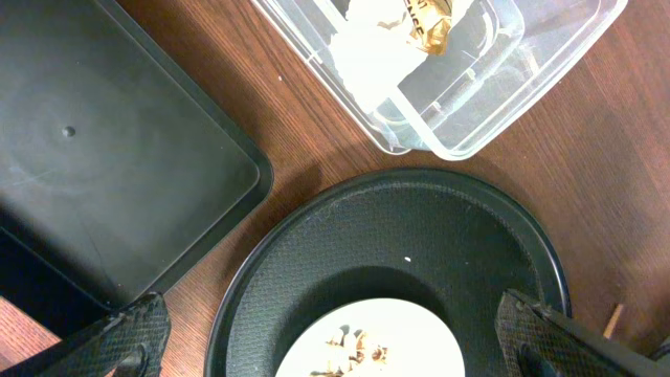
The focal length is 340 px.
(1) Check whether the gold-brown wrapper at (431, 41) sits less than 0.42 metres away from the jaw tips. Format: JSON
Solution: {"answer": true}
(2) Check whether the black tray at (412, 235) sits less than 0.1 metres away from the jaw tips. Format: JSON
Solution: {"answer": false}
